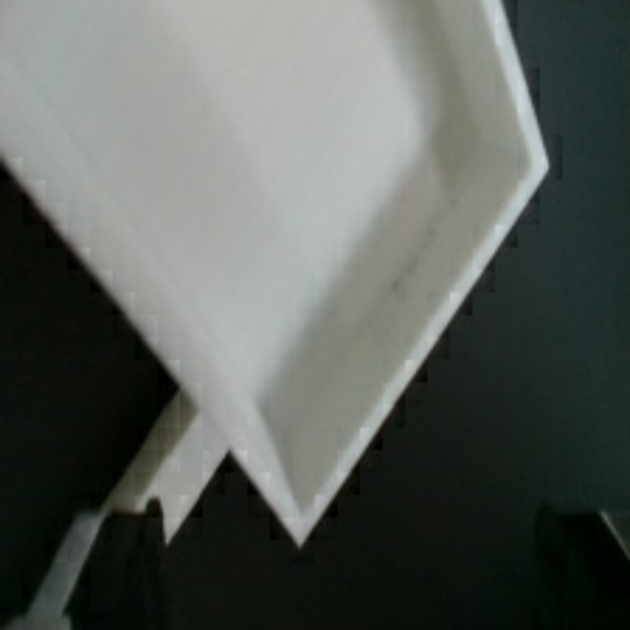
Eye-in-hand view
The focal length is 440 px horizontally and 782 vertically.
Find the real distance, not the image one, between the surface at (299, 313) and the surface at (552, 305). (Unit: mm) No need to be exact. Format: JSON Answer: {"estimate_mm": 237}
the depth at the surface at (518, 386) in mm? No need to be exact. Format: JSON Answer: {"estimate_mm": 316}
Which one is deeper in the image, the surface at (504, 94) or the surface at (15, 397)? Format: JSON Answer: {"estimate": "surface at (15, 397)"}
What's the length of the vector from the surface at (243, 212) to the surface at (15, 397) in mm? No need to be exact. Format: JSON Answer: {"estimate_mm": 153}
If I drew a straight line from the surface at (518, 386) to the surface at (504, 94), how long would it be in mm? No need to be exact. Format: JSON Answer: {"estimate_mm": 222}
